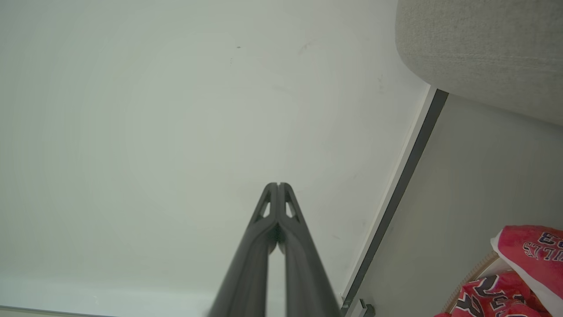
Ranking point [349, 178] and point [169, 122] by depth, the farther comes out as point [349, 178].
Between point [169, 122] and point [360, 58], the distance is 21.6 in.
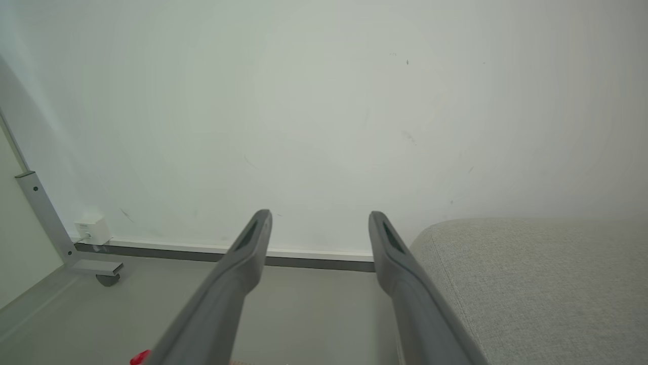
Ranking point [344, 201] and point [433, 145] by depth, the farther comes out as point [344, 201].
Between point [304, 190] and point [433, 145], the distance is 14.0 in.
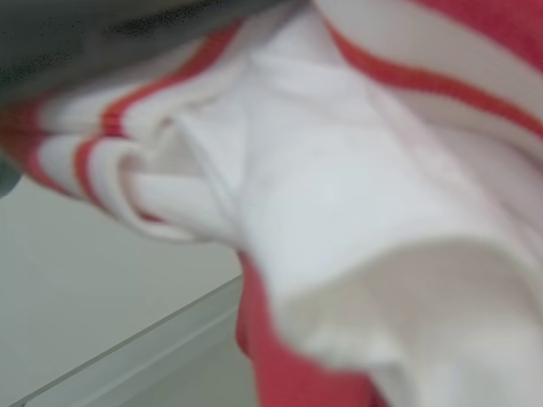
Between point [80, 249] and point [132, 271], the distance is 4.0 in.
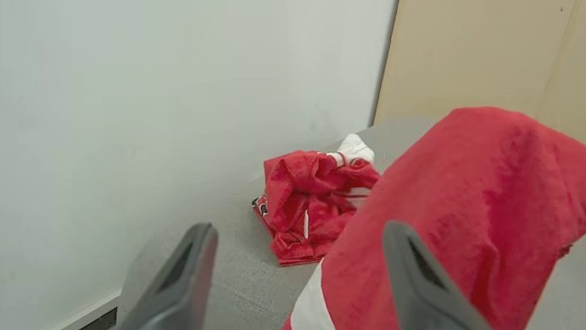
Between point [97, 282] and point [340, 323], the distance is 25.0 in.
